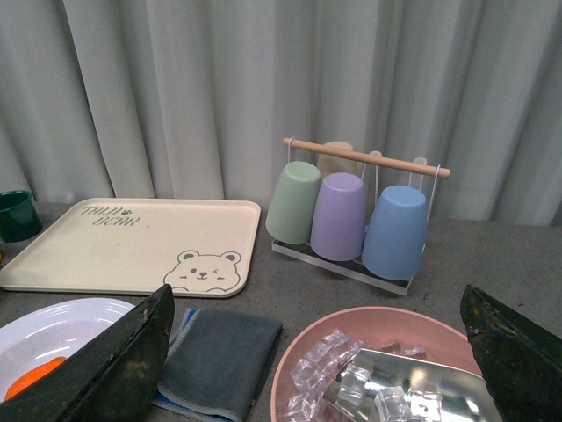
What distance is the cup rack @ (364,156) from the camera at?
Estimated at 52 cm.
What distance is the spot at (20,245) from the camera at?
Estimated at 62 cm.
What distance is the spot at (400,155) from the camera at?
Estimated at 67 cm.
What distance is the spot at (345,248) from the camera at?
Estimated at 48 cm.
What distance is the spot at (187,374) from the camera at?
Estimated at 38 cm.
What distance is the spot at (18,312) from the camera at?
Estimated at 48 cm.
